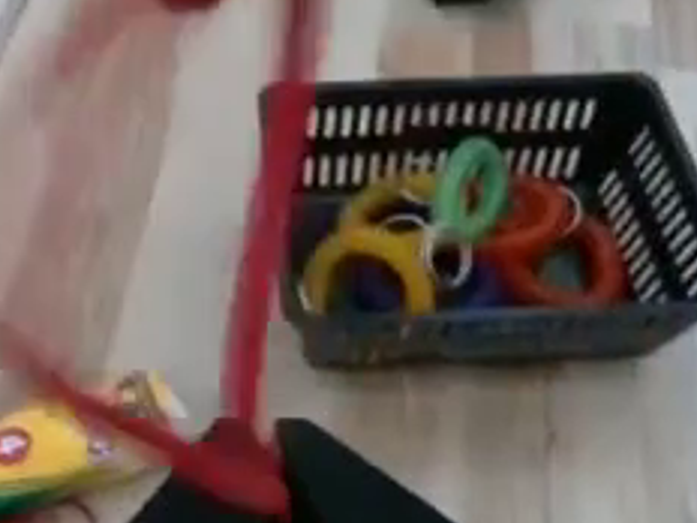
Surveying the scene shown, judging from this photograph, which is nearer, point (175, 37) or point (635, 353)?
point (635, 353)

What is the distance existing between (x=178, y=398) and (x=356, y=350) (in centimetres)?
6.6

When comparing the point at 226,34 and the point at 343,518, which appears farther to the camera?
the point at 226,34

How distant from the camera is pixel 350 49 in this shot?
0.485 metres

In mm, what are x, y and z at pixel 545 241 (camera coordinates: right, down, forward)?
(75, -7, 403)

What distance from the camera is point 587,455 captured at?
14.34 inches

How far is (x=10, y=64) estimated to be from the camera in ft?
1.483

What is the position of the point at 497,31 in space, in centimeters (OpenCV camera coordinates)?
(7.0, -11.3, 50.6)

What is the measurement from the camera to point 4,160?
414 millimetres

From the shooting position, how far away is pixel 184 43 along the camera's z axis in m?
0.475

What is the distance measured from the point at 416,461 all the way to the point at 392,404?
0.024 metres

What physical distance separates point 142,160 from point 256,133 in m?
0.054

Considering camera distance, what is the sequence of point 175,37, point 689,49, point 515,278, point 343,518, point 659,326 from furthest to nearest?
point 689,49, point 175,37, point 515,278, point 659,326, point 343,518

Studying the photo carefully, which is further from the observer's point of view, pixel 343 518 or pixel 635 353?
pixel 635 353

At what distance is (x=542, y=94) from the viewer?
0.408m

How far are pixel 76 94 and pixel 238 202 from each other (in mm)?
100

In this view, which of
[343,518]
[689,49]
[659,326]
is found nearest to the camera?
[343,518]

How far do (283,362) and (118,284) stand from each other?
0.074 metres

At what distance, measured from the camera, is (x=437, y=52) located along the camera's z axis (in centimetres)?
49.2

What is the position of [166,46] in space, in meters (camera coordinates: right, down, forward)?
(-0.090, -0.105, 0.472)

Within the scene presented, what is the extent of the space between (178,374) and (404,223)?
0.114 meters

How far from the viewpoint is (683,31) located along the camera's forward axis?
0.521 m

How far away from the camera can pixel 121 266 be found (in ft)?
1.273
